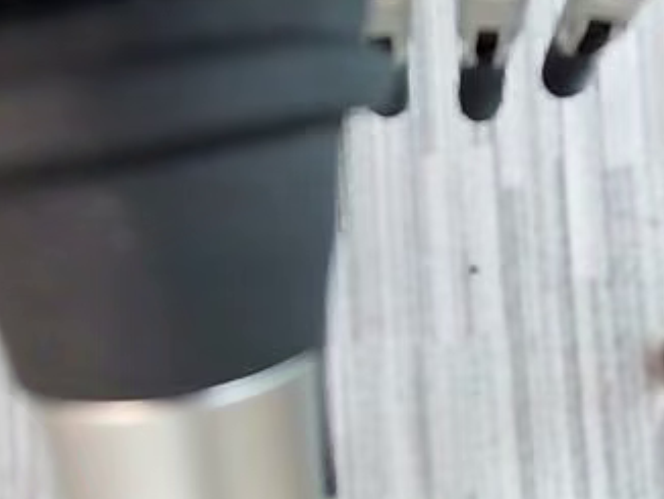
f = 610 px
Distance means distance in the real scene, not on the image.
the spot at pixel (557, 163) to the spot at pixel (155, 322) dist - 55.4 centimeters
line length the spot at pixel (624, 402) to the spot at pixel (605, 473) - 6.6 centimeters
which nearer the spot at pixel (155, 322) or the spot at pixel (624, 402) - the spot at pixel (155, 322)
